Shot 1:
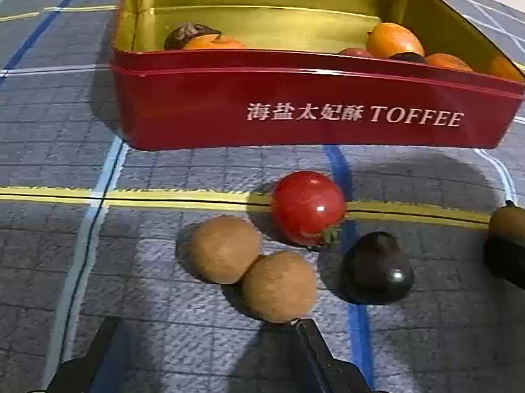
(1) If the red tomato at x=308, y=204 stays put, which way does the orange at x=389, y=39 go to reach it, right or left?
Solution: Left
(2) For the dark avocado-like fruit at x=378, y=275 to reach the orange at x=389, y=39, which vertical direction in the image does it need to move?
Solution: Up
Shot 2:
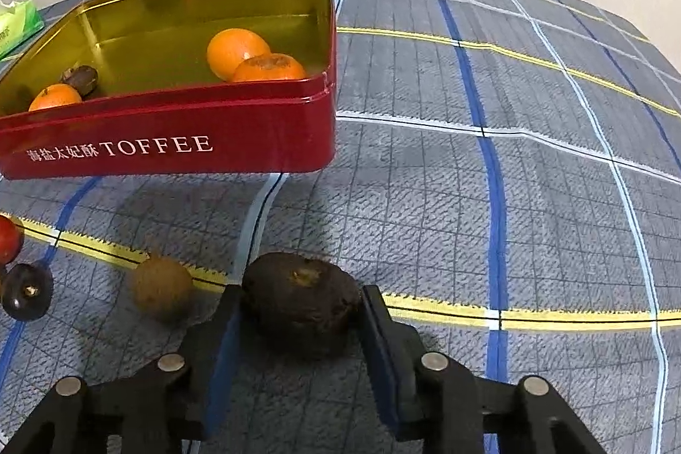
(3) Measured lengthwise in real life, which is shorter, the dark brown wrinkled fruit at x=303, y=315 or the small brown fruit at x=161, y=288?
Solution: The small brown fruit
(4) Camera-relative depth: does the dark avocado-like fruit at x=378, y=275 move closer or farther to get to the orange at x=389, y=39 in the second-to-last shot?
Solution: Farther
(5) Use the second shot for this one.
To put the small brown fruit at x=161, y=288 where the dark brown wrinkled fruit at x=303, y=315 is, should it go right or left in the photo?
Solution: Right
